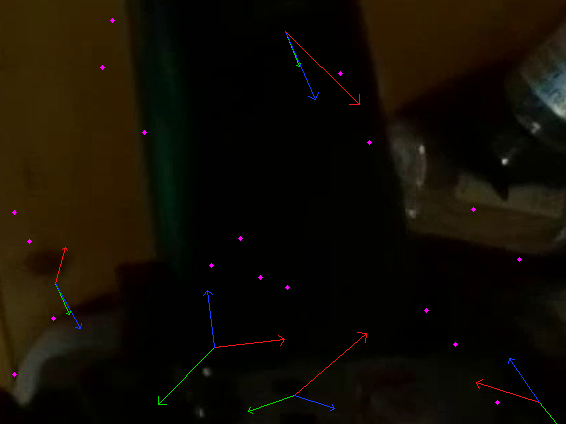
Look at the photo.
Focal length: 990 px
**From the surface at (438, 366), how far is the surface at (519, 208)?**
0.233 m

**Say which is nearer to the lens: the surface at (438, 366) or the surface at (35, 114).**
The surface at (438, 366)

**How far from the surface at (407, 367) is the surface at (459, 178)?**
0.217 m

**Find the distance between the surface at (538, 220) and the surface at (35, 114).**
0.192 m

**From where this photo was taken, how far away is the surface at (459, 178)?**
0.375 m

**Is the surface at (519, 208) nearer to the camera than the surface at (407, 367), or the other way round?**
The surface at (407, 367)

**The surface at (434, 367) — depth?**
0.164 m

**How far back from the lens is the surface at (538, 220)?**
0.394 m

